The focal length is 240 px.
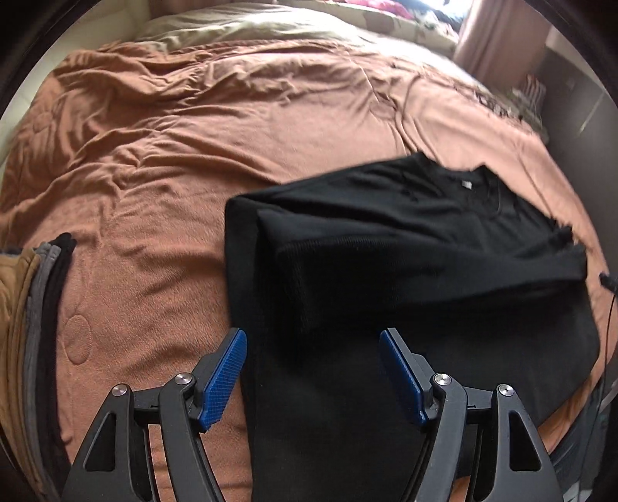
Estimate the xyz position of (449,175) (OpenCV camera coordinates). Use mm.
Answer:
(193, -130, 274)

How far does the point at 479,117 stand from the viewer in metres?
0.41

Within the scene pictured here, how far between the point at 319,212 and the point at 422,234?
106 millimetres

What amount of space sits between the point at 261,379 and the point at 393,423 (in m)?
0.10

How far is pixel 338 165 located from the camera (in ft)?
0.87

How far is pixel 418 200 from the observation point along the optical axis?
242 mm

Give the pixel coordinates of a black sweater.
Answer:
(406,263)

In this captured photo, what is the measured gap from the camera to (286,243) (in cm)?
15.4

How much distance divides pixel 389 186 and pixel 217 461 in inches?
12.11

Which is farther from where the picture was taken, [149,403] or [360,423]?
[360,423]

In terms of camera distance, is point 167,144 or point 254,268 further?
point 167,144

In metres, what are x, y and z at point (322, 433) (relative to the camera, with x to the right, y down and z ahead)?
(0.008, 0.115, 0.138)

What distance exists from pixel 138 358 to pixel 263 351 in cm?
11.0

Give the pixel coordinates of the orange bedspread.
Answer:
[192, 154]

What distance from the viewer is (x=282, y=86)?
33.9 centimetres

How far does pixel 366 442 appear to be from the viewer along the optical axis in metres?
0.14

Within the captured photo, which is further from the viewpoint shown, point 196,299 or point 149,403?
point 196,299

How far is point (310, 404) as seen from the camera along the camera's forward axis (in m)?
0.15

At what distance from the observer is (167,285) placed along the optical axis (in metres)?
0.18
